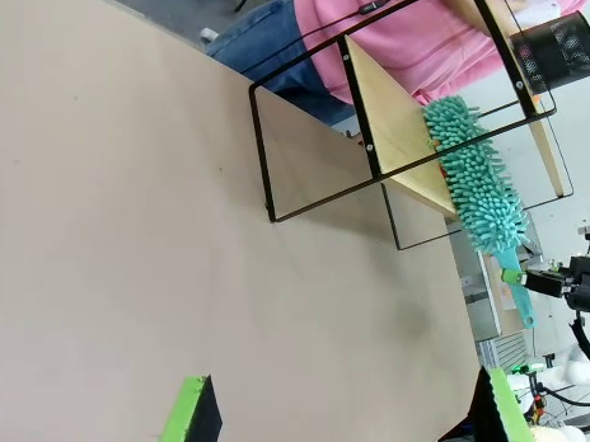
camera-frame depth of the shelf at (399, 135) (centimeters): 57.1
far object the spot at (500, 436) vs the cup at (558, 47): cup at (558, 47)
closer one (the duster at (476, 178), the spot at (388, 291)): duster at (476, 178)
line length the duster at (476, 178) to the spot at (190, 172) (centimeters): 44.2
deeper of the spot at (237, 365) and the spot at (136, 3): spot at (136, 3)
